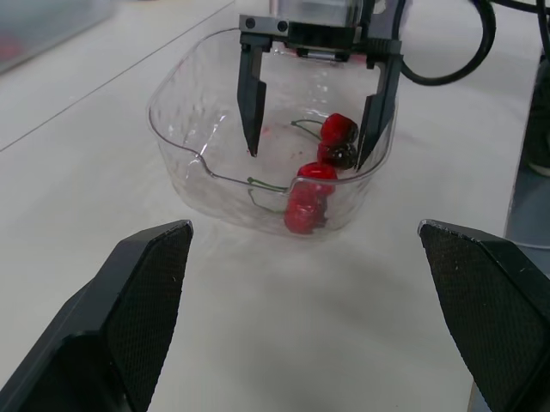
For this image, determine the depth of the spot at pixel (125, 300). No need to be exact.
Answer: Approximately 6 cm.
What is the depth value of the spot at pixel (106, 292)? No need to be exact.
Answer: Approximately 6 cm.
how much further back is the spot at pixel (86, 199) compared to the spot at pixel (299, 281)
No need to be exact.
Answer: Approximately 3 cm.
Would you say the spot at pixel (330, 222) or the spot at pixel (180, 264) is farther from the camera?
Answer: The spot at pixel (330, 222).
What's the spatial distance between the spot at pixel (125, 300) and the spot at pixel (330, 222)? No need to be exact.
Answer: Approximately 20 cm.
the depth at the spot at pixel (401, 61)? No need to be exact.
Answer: Approximately 20 cm.
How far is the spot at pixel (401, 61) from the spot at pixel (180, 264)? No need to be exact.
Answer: Approximately 18 cm.
